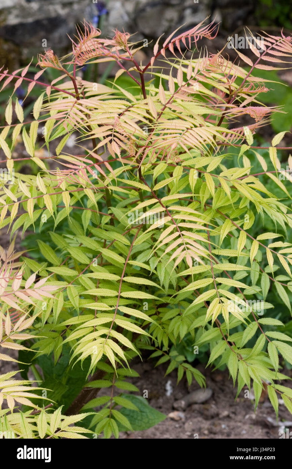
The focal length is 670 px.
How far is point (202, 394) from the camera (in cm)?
121.0
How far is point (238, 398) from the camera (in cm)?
120.8
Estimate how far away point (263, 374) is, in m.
0.888
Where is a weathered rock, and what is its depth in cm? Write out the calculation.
Position in the image: (193, 398)
Opposite edges: (173, 406), (211, 390)
Span in pixels = sqrt((211 - 173)^2 + (406 - 390)^2) = 41 px
True span ≈ 7.5 cm
Depth = focal length * true span / span in pixels = 670 * 7.5 / 41 = 122.6 cm
